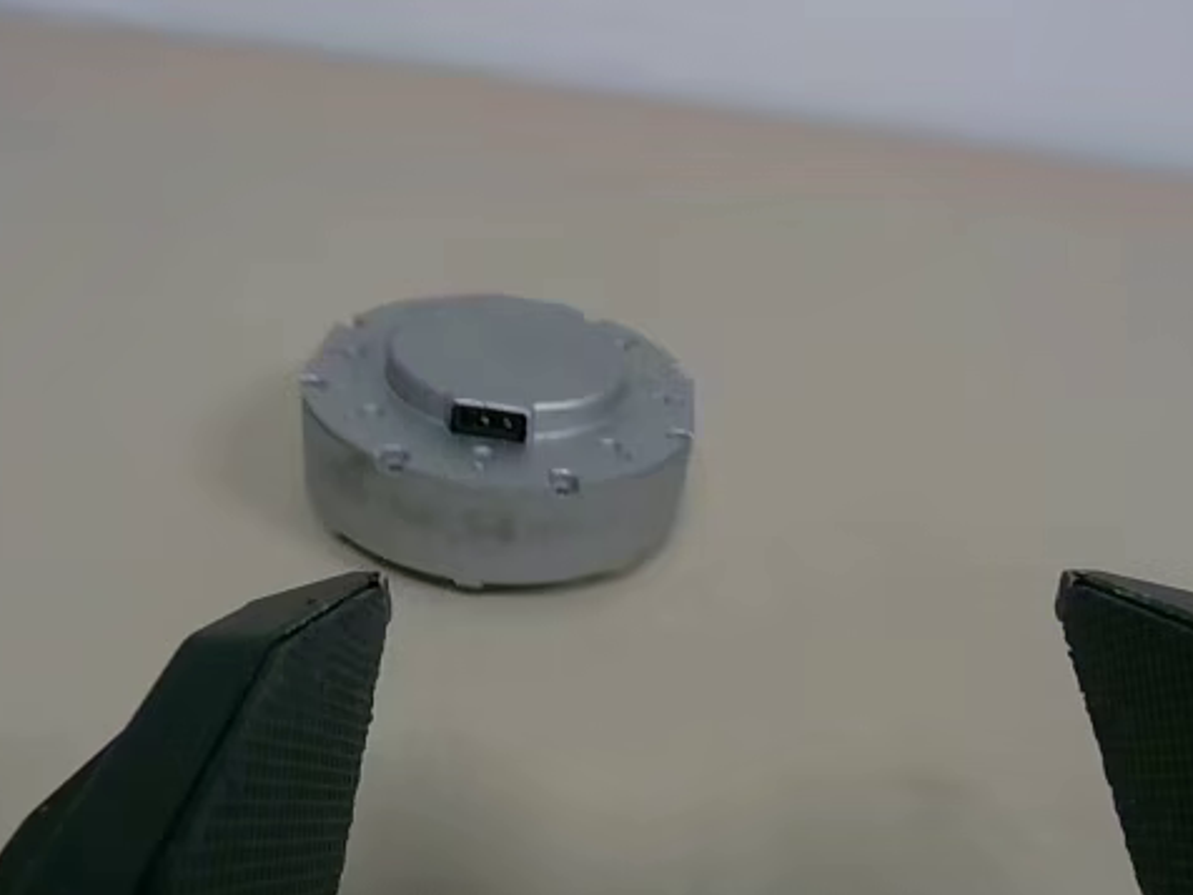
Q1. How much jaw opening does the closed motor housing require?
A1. 8 cm

